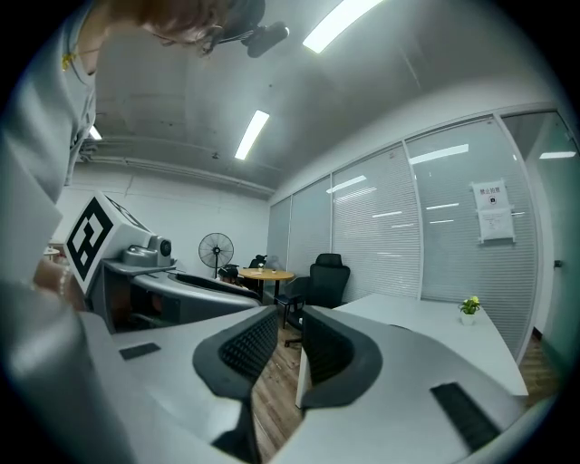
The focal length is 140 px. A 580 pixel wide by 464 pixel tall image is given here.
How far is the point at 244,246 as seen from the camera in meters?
3.164

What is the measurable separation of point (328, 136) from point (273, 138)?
112.5 centimetres

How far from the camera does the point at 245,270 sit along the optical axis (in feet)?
7.062

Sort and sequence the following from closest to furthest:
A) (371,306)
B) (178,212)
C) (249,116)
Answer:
(371,306), (249,116), (178,212)

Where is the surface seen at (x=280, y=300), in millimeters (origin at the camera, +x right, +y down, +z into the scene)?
(-133, 882, 1753)

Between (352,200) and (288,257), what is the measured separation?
5.006 ft

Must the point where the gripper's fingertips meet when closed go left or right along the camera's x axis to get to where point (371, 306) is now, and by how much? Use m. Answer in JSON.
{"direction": "right", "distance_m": 0.582}

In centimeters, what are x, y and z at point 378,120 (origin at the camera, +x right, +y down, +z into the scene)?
(111.8, -145.6, 125.4)

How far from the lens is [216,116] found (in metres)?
1.826

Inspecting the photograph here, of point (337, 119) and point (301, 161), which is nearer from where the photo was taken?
point (337, 119)

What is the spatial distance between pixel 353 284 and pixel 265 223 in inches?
102.36

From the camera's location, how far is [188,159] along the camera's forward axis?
2.696 m

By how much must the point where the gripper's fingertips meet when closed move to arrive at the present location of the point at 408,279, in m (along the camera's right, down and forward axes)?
(1.055, 0.339, 0.857)

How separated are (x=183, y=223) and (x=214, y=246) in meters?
0.937

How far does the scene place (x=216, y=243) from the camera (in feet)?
8.592

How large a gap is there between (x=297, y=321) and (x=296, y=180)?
2400 millimetres

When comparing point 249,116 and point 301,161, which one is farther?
point 301,161

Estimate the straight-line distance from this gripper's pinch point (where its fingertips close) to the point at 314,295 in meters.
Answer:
1.624

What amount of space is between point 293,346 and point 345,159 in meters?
2.473

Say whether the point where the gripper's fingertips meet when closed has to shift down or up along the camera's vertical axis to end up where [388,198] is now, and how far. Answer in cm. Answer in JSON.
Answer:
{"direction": "up", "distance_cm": 43.8}

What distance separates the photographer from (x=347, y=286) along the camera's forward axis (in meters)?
1.489

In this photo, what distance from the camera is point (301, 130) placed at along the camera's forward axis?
217.6 centimetres

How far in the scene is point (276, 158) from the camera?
3.015 metres

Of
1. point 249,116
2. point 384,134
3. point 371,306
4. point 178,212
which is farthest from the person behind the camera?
point 178,212

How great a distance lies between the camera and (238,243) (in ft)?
10.223

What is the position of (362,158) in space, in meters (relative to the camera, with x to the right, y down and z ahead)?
(0.889, -0.960, 1.452)

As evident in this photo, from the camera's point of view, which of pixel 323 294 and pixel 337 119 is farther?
pixel 337 119
